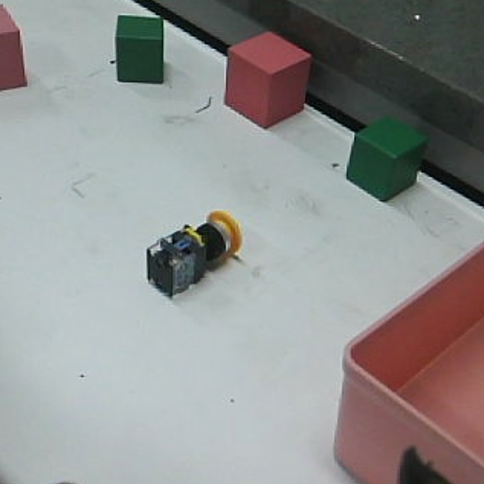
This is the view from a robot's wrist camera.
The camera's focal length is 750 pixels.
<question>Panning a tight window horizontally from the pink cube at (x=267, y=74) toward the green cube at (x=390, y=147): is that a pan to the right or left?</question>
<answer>Right.</answer>
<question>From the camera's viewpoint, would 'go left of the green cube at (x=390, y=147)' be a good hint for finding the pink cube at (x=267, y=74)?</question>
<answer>Yes.</answer>
